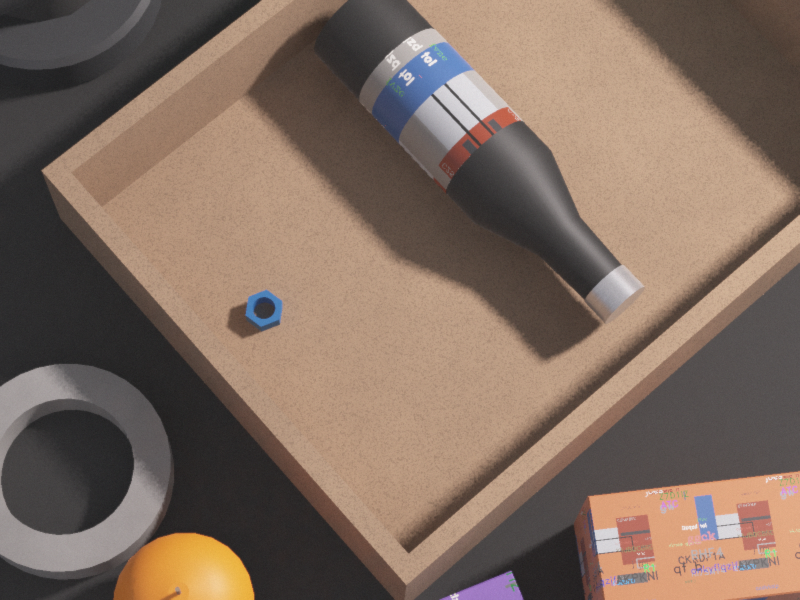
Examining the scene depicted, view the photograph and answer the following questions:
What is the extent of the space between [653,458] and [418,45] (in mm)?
267

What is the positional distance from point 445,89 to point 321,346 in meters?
0.161

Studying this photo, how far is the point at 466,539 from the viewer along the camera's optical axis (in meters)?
1.074

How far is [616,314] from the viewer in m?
1.139

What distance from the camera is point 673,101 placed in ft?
3.958

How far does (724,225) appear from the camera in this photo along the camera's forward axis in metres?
1.183

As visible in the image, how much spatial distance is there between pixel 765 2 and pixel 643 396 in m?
0.245

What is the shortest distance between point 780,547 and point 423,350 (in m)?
0.231

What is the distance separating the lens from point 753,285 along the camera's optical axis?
1.106 m

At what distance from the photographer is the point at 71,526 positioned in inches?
44.25

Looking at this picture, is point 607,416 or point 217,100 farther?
point 217,100

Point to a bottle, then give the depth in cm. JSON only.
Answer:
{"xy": [470, 143], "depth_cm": 113.2}

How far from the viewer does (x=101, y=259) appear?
1154 mm

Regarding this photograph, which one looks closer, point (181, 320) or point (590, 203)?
point (181, 320)

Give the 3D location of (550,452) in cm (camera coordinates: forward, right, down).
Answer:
(106.6, 7.9, 8.0)

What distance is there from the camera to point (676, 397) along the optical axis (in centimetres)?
115.4

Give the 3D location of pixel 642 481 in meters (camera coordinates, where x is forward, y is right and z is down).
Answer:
(1.139, 0.135, 0.101)
